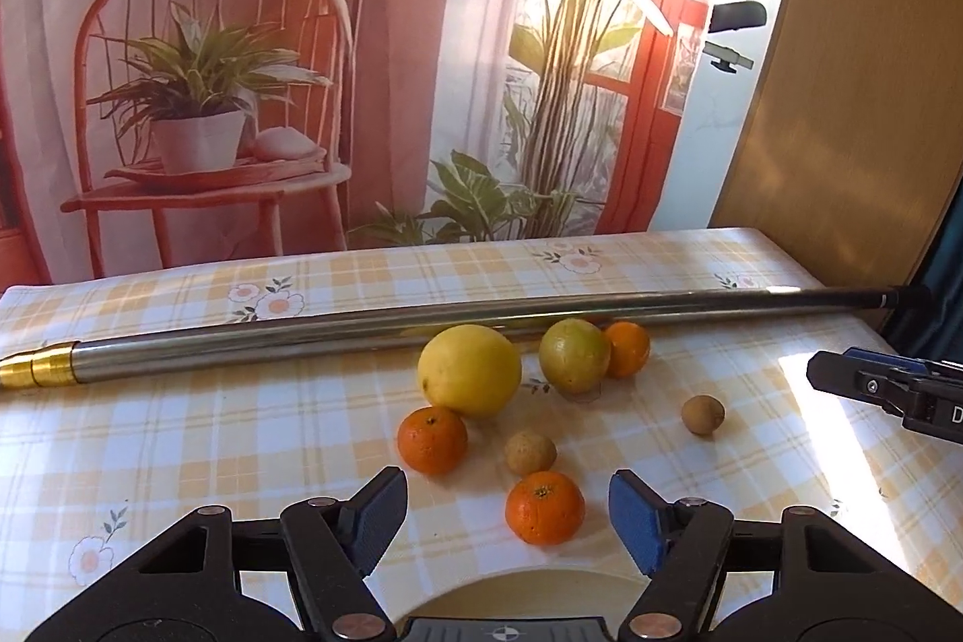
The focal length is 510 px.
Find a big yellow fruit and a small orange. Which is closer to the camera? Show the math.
Big yellow fruit: at (469, 366), depth ~ 27.3 cm
Small orange: at (543, 506), depth ~ 23.2 cm
Depths: 23.2 < 27.3
Closer: small orange
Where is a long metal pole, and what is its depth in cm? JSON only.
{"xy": [106, 363], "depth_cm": 26.0}
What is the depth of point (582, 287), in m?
0.43
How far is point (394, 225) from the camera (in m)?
0.74
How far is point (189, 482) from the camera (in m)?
0.23
